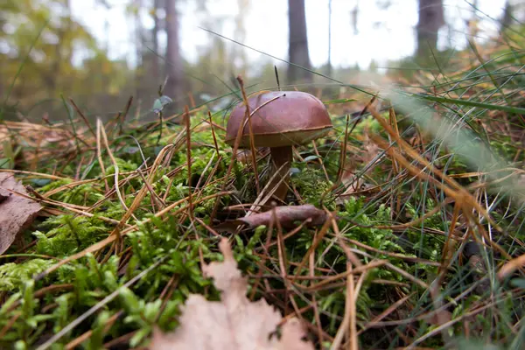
How far apart, point to point, are the mushroom at (279, 127) and the mushroom stem at (284, 171)? Roughly is fine.
4 cm
How far apart, point to point, are the spot at pixel (75, 298) and the spot at pixel (312, 109)? Roughly is fine.
14 cm
How far apart, point to point, are the spot at pixel (430, 236) and the spot at pixel (87, 273)? Roughly is fine.
17 cm
Compare the depth of the spot at pixel (75, 298) and the mushroom stem at (284, 171). Which is farther?
the mushroom stem at (284, 171)
What's the z-distance of the mushroom at (279, 127) from the camera? Roughly is fine.
19 cm
